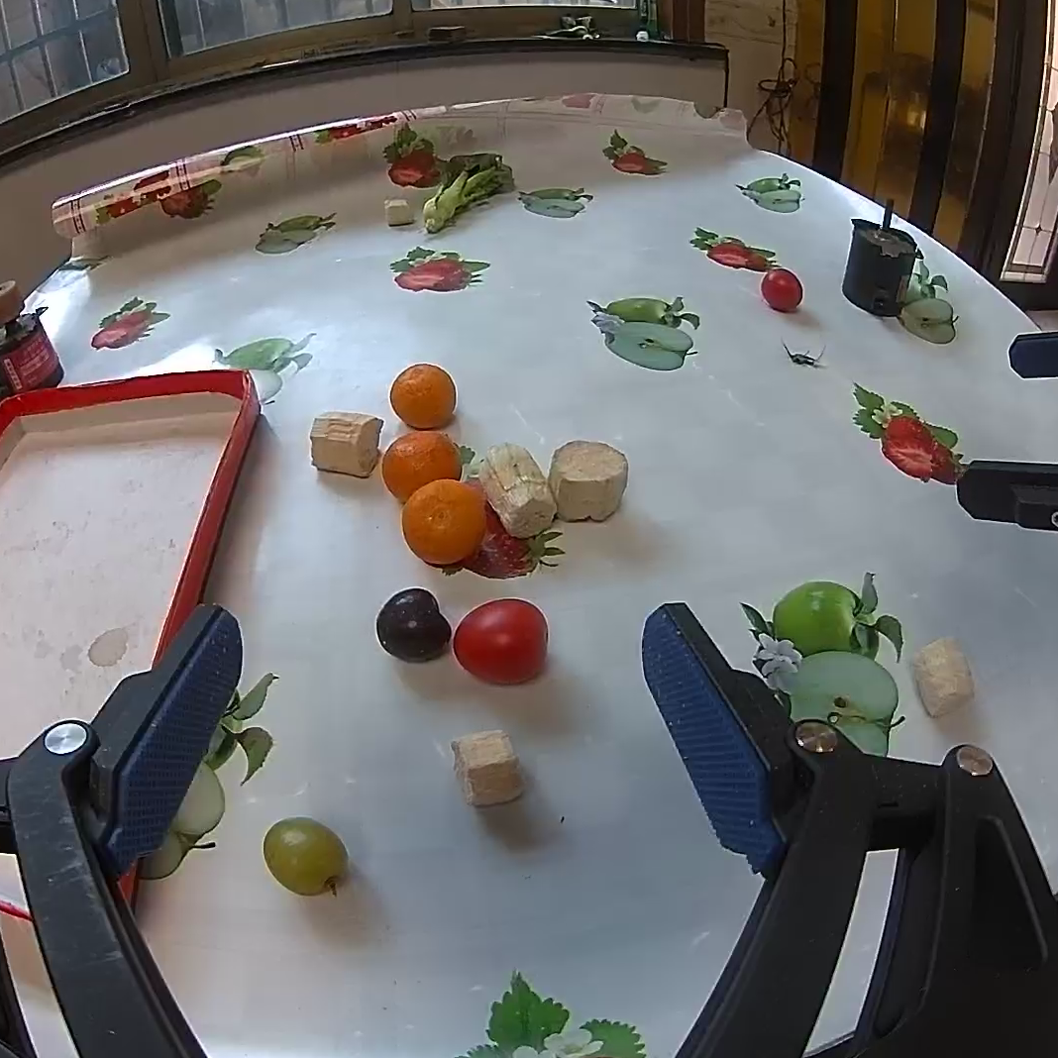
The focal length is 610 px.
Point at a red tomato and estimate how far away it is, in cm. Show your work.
Position in the image: (500, 640)
Edges: (453, 641), (546, 641)
Size in the image = 546 − 453 = 93 px
Actual size ≈ 3.3 cm
Depth = focal length × actual size / size in the image = 610 × 3.3 / 93 = 21.6 cm
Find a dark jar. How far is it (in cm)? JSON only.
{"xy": [22, 359], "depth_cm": 38.2}
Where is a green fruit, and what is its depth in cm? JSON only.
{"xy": [308, 860], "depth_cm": 15.2}
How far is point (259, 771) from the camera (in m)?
0.196
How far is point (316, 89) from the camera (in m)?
1.192
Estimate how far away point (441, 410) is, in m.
0.322
